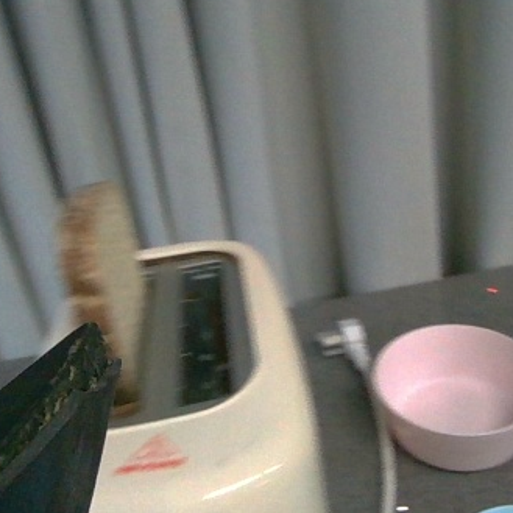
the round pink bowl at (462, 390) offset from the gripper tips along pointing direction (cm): 25.7
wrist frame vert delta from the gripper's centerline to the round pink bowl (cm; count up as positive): -28.9
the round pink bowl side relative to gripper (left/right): right
